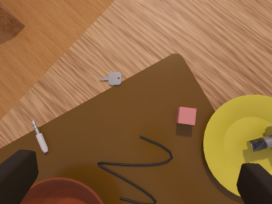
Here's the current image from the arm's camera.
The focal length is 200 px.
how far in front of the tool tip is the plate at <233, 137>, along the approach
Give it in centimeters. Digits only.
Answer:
25.5
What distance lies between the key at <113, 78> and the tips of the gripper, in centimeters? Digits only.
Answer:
32.0
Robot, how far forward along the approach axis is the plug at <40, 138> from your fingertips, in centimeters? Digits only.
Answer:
26.1
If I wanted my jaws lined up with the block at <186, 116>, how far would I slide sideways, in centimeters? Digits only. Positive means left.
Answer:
-7.8
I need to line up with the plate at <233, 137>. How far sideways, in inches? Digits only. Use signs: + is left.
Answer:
-6.6
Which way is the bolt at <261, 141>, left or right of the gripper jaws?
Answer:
right
